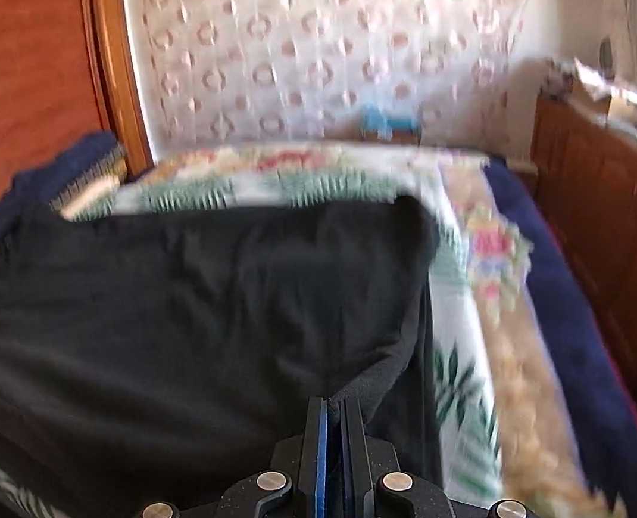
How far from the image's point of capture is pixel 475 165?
1.408 metres

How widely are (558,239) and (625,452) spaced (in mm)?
1527

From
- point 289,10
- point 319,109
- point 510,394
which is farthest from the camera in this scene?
point 319,109

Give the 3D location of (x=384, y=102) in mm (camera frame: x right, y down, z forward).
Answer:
(369, -918, 2026)

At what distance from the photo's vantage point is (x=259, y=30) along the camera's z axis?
1.867 meters

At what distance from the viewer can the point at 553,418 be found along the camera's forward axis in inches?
18.56

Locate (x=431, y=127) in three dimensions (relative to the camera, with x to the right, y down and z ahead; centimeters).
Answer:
(64.3, -78.8, 204.2)

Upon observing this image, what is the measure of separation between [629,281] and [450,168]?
827 millimetres

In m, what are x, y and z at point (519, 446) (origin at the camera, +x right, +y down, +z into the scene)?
(0.292, 0.261, 0.436)

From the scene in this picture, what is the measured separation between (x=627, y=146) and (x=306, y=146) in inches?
53.20

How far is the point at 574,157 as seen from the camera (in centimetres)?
145.3

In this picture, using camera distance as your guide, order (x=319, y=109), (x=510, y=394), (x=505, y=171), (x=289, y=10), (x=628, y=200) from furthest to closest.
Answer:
1. (x=319, y=109)
2. (x=289, y=10)
3. (x=505, y=171)
4. (x=628, y=200)
5. (x=510, y=394)

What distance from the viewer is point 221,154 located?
1.613 m

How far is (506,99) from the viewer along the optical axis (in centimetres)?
185.2

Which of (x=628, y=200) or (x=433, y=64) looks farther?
(x=433, y=64)

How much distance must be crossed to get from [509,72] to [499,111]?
0.258m

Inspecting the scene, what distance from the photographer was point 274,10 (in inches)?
70.37

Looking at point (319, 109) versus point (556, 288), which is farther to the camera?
point (319, 109)

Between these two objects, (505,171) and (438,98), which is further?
(438,98)

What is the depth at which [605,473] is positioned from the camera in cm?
36.9

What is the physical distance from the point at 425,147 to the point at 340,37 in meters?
0.820

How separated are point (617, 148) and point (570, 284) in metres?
0.851

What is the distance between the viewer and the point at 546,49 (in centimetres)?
161.3
